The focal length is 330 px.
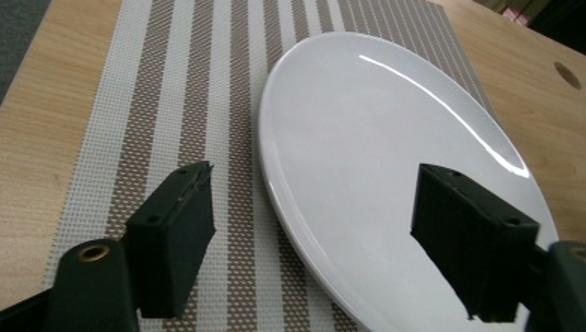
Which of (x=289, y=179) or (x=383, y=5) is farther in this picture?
(x=383, y=5)

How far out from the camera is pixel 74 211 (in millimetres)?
114

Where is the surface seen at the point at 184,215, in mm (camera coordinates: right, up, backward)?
(-26, -12, -76)

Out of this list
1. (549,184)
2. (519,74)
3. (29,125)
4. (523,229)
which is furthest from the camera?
(519,74)

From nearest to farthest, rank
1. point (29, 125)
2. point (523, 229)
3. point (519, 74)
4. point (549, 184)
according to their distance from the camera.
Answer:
point (523, 229), point (29, 125), point (549, 184), point (519, 74)

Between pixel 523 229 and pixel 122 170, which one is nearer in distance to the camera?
pixel 523 229

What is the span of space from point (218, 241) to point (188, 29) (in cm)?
12.1

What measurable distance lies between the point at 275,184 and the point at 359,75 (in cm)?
12.8

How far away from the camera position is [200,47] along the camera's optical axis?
0.18 metres

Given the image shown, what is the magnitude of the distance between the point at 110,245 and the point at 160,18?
5.91 inches

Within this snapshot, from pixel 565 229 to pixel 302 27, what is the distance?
9.78 inches

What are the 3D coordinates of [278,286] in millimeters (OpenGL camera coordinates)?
(-6, -49, -132)

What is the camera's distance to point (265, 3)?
0.22 m

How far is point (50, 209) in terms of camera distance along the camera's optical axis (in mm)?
111

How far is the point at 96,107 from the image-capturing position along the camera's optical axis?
5.34 inches

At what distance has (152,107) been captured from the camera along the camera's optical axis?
147 mm

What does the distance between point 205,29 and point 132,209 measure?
115mm

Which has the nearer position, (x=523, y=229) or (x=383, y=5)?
(x=523, y=229)

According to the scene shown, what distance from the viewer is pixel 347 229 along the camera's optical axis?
161mm

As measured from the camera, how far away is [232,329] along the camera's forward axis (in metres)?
0.12

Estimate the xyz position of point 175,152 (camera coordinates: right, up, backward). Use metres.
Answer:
(-0.052, 0.006, -0.141)

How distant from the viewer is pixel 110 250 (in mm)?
64

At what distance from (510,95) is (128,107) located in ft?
1.14
